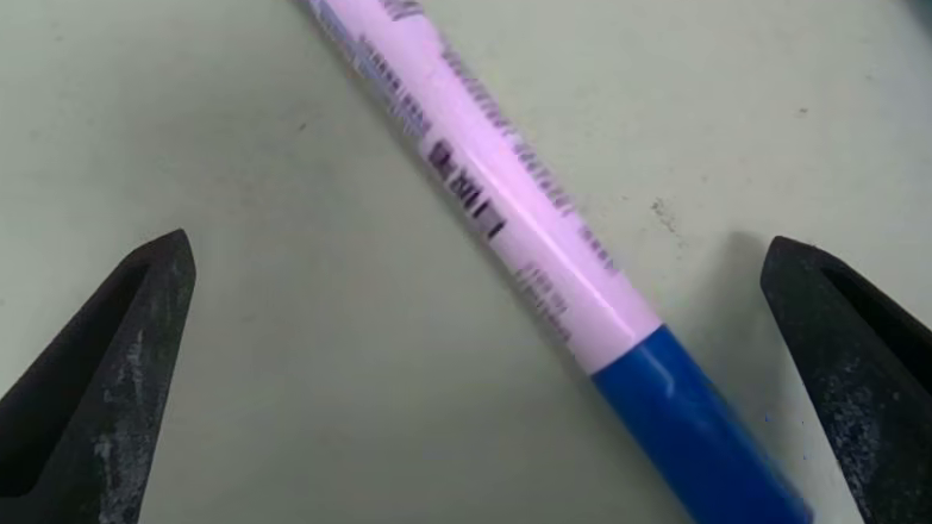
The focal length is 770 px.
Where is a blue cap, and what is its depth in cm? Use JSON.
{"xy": [748, 509], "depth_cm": 12.0}
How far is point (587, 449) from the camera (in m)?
0.14
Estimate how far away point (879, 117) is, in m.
0.13
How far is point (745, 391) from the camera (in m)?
0.13
